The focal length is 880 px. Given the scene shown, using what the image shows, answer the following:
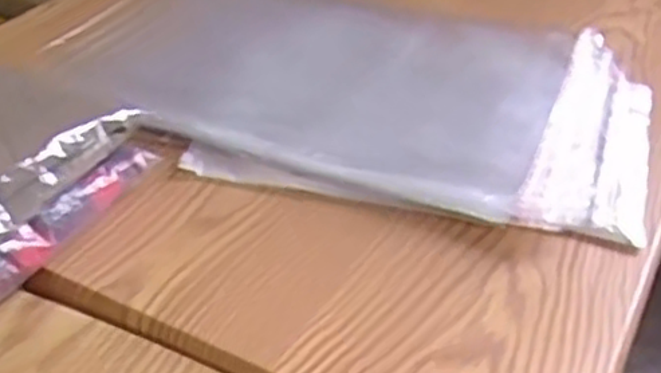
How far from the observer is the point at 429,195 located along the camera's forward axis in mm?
605

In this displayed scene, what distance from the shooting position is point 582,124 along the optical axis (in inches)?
26.88

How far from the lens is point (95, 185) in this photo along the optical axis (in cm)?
56.5

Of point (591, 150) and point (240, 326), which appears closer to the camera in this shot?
point (240, 326)

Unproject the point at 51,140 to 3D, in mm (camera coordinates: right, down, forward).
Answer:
(-171, -28, 535)

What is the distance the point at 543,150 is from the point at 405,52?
0.543 feet

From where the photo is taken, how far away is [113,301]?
525 millimetres

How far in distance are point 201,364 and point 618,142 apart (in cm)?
37.5

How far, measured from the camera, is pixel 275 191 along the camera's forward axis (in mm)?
617

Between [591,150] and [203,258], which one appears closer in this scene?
[203,258]

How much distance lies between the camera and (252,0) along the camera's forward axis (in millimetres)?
839

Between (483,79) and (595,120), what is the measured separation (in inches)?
3.90

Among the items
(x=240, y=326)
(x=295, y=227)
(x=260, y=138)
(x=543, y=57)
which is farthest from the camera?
(x=543, y=57)

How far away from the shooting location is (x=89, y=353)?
19.53 inches

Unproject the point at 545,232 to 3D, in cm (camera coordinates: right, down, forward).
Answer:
(14.1, 3.0, 57.9)

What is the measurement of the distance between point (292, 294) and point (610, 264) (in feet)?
0.70

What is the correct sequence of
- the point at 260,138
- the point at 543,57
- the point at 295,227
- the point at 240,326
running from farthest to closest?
the point at 543,57, the point at 260,138, the point at 295,227, the point at 240,326

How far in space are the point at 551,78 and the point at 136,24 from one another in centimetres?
35.8

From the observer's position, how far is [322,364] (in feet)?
1.62

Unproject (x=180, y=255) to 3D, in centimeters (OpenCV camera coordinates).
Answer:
(-9.6, 4.4, 55.9)

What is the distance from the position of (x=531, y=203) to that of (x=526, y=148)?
8.4 centimetres

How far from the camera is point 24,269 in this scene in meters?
0.52
